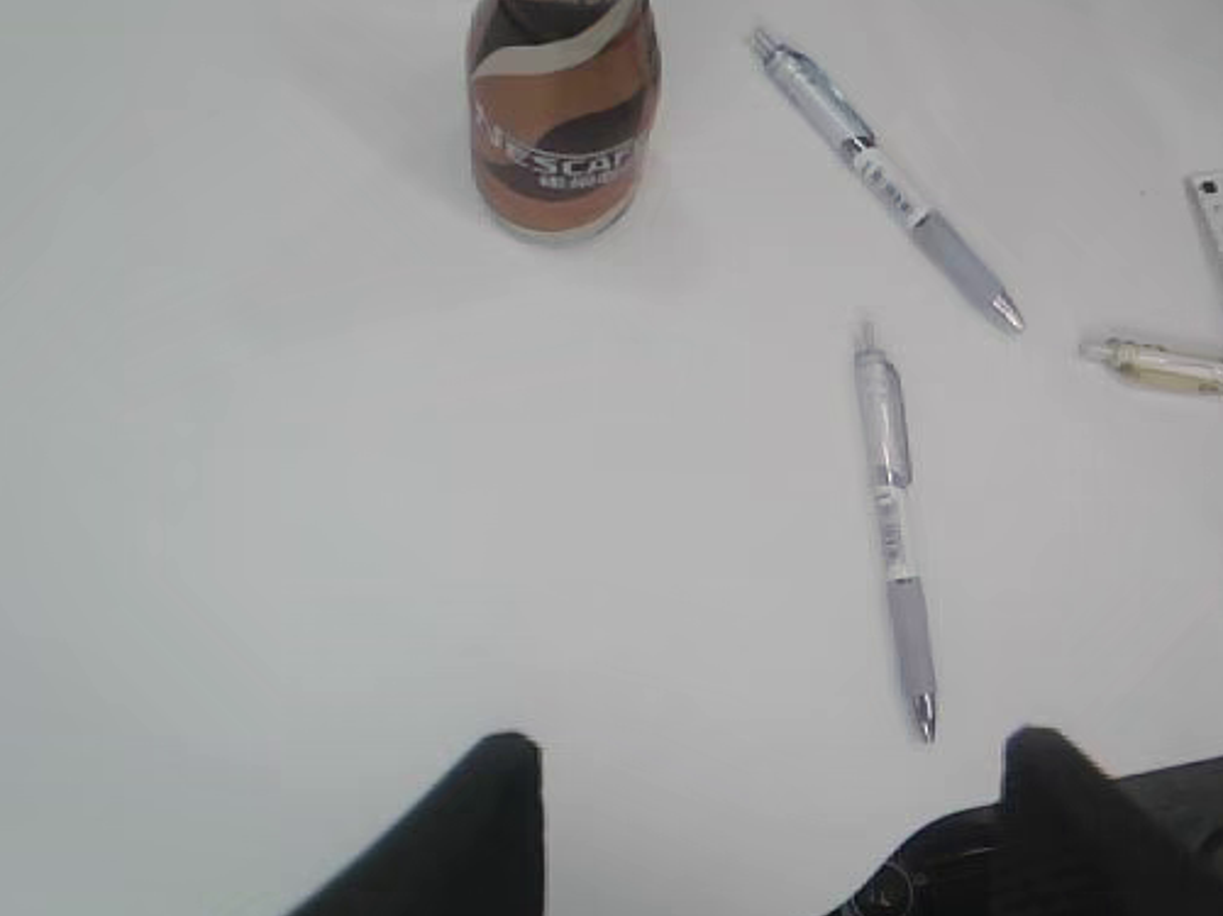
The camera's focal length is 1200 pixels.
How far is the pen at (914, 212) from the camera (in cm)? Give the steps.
True span ≈ 14.9 cm
Endpoints: (758, 30), (1015, 330)
Apparent span = √((1015 - 758)² + (330 - 30)²) = 395 px
Depth = focal length · true span / apparent span = 1200 · 14.9 / 395 = 45.3 cm
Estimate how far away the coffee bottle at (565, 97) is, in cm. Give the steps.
True span ≈ 5.4 cm
Endpoints: (469, 97), (657, 97)
Apparent span = 657 - 469 = 188 px
Depth = focal length · true span / apparent span = 1200 · 5.4 / 188 = 34.5 cm
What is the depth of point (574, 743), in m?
0.39
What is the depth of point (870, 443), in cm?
42.7
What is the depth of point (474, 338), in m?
0.41
